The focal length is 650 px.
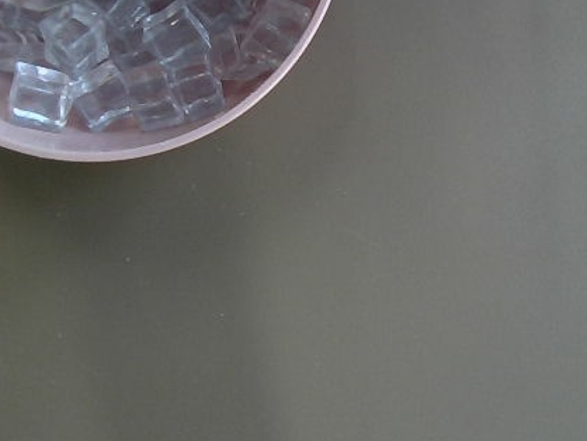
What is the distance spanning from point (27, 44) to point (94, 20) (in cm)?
3.2

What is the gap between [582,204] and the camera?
337 millimetres

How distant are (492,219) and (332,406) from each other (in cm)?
13.2

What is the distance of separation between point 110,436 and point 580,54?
0.323 m

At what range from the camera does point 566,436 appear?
0.345 metres

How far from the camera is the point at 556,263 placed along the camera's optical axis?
0.340 metres

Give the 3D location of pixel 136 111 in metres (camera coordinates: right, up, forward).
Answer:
(-0.070, 0.049, 0.297)

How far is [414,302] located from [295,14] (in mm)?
164

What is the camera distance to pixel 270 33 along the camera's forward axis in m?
0.274

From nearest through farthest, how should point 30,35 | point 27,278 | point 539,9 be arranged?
point 30,35, point 539,9, point 27,278

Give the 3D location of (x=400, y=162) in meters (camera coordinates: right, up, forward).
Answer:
(0.057, 0.031, 0.342)

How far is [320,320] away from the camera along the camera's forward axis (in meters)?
0.350

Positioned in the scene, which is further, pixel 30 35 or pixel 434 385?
pixel 434 385

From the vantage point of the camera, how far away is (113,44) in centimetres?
28.9

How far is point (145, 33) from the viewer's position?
0.288 metres

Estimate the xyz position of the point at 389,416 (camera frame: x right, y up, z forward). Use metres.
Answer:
(0.052, -0.105, 0.351)

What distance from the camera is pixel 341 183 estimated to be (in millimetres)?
345

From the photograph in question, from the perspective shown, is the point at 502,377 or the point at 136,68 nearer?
the point at 136,68

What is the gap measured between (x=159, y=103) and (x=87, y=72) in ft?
0.108

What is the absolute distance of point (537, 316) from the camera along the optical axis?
1.122ft

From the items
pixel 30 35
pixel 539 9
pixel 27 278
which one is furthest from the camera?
pixel 27 278

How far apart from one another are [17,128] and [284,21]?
4.64 inches

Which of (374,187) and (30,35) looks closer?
(30,35)
